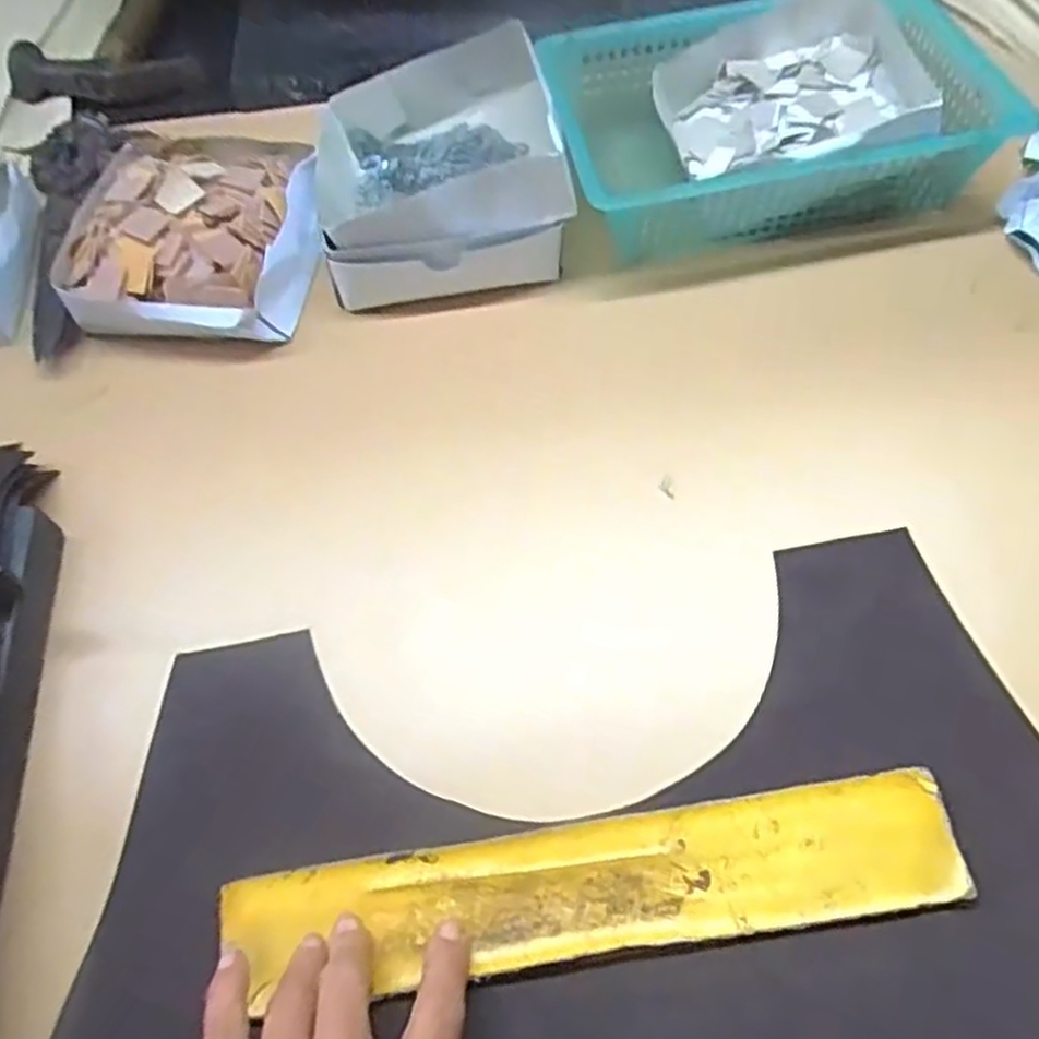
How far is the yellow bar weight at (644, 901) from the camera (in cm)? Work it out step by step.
Opposite edges: (222, 949), (953, 825)
Actual size ~ 27.4 cm
Apparent size = sqrt((953 - 222)**2 + (949 - 825)**2) = 741 px
Focal length ~ 820 px
Depth = focal length * actual size / apparent size = 820 * 27.4 / 741 = 30.3 cm
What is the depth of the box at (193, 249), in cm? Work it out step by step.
Opposite edges: (57, 251), (321, 251)
Actual size ~ 15.6 cm
Apparent size = 321 - 57 = 264 px
Depth = focal length * actual size / apparent size = 820 * 15.6 / 264 = 48.5 cm
